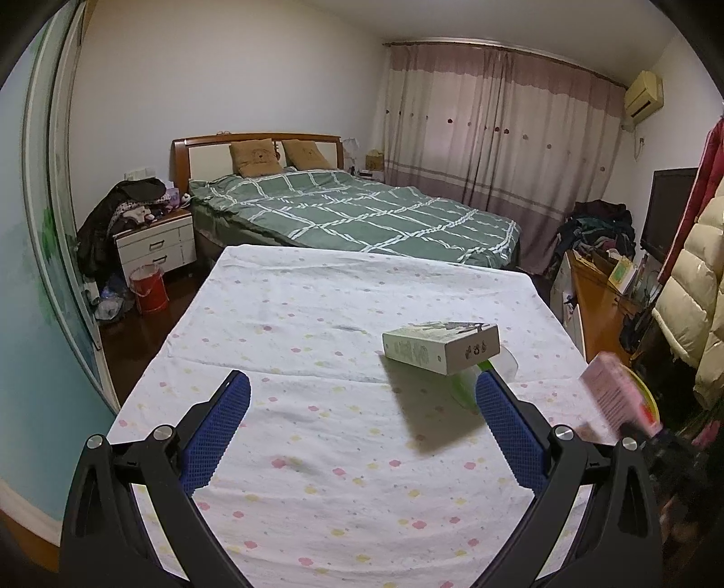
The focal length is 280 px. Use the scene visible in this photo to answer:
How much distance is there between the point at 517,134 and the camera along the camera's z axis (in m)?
2.247

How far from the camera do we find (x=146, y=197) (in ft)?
4.358

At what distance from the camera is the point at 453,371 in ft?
0.748

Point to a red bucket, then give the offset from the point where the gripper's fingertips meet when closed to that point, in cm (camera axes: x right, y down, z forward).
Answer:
[147,287], offset (-129.3, -9.7, 121.0)

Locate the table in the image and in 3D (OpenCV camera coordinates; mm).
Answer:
[317,452], at (-36, 134, 213)

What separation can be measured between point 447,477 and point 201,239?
1.958m

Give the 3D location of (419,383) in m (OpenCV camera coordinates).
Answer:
(0.068, 0.096, 0.298)

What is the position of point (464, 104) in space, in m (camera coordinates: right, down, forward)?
(1.196, -2.211, 2.451)

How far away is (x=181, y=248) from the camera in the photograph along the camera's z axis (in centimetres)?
164.0

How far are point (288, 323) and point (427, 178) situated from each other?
3.208 metres

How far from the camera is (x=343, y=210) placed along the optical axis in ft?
5.231

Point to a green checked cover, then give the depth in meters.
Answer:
[362, 213], 1.571 meters

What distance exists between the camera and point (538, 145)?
7.089 ft

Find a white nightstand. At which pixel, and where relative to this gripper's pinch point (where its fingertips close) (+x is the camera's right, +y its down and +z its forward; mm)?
(156, 247), offset (-1341, -372, 1334)

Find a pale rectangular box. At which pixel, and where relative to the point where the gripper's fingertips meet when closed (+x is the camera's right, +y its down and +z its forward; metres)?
(441, 346), offset (0.071, 0.007, 0.099)

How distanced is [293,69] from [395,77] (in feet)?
4.755

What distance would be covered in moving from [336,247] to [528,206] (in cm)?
249.3

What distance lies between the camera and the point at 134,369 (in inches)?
41.27

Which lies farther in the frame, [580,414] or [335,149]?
[335,149]

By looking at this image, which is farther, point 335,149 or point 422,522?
point 335,149

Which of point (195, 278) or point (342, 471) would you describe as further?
point (195, 278)

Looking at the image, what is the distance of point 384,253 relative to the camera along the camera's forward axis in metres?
1.065
